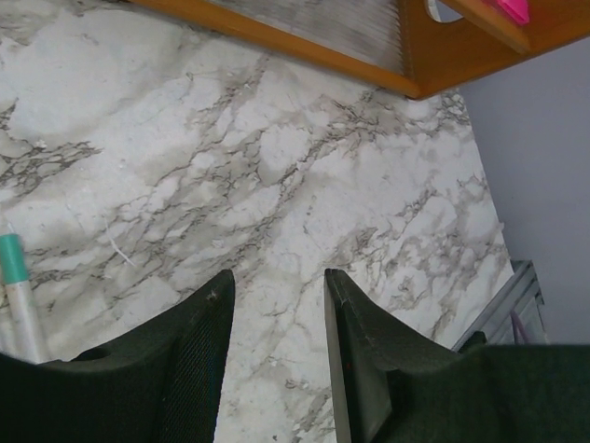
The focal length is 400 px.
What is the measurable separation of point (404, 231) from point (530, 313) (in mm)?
371

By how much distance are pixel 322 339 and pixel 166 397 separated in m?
0.35

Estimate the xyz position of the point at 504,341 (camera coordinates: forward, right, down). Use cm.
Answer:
(63.3, 33.4, 19.2)

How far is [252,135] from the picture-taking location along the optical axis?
1.251 ft

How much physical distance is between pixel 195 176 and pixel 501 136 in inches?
21.51

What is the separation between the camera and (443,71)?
494 millimetres

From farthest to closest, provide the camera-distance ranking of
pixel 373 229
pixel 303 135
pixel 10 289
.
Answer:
1. pixel 373 229
2. pixel 303 135
3. pixel 10 289

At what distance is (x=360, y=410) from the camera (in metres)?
0.07

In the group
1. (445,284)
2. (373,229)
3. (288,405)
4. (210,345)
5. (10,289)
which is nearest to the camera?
(210,345)

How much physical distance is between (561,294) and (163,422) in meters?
0.80

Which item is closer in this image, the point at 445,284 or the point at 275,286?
the point at 275,286

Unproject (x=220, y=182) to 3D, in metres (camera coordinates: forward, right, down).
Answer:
(0.355, -0.065, -0.034)

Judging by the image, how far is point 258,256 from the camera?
14.63 inches

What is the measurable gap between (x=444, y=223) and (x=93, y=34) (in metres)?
0.47

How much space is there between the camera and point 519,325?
672mm

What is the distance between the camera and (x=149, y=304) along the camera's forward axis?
0.31m

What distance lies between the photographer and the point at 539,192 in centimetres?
65.8

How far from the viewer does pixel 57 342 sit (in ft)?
0.88

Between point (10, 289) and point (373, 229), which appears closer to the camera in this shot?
point (10, 289)

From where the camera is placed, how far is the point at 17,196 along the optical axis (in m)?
0.26

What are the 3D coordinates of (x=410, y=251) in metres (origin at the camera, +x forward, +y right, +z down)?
(0.515, 0.148, 0.038)

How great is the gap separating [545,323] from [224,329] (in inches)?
31.50

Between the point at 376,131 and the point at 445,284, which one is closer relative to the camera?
the point at 376,131
